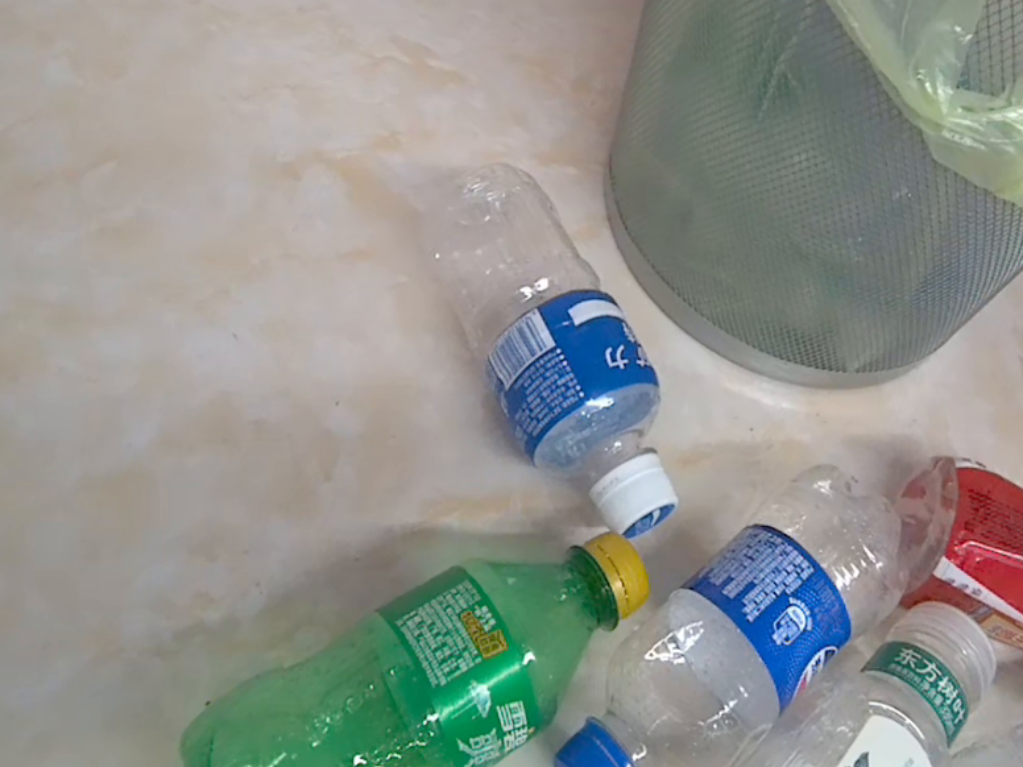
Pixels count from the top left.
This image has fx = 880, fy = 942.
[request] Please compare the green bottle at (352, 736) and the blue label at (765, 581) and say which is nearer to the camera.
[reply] the green bottle
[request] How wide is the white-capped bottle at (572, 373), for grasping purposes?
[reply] approximately 0.058m
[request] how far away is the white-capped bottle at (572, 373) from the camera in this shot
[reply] approximately 0.344m
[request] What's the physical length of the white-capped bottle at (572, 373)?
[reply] approximately 0.167m
